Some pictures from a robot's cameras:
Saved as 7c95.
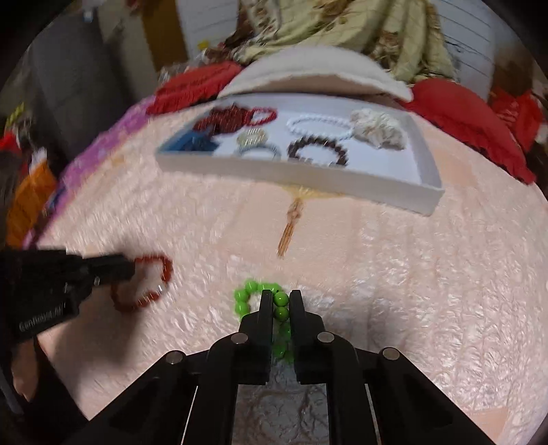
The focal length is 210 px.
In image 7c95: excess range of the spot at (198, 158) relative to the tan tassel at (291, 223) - 3.5 cm
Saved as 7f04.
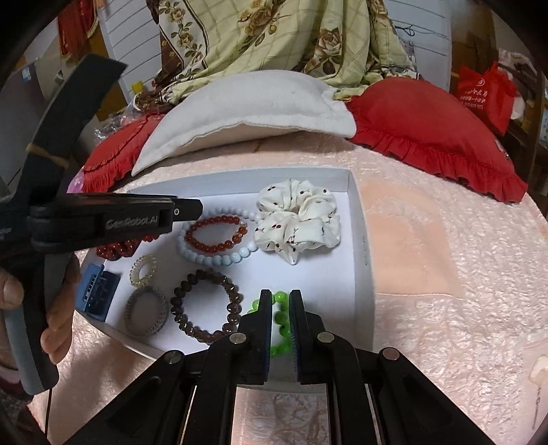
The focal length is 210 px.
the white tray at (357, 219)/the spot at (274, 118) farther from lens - The spot at (274, 118)
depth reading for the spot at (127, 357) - 14.8 cm
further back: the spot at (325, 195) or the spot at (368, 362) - The spot at (325, 195)
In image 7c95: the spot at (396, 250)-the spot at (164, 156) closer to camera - The spot at (396, 250)
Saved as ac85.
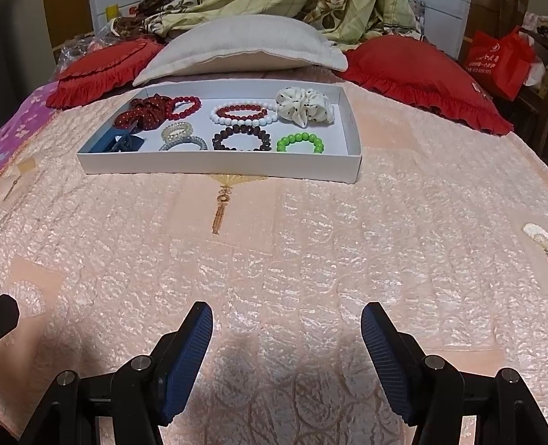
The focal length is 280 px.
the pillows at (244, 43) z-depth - 43.3 cm
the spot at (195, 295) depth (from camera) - 19.0 cm
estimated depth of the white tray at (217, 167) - 27.6 cm
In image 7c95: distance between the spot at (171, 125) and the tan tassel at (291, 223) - 39.3 cm
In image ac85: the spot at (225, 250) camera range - 21.8 cm
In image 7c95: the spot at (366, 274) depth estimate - 13.9 cm
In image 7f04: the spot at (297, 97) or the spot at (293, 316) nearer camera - The spot at (293, 316)
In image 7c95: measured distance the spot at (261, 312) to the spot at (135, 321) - 11.4 cm
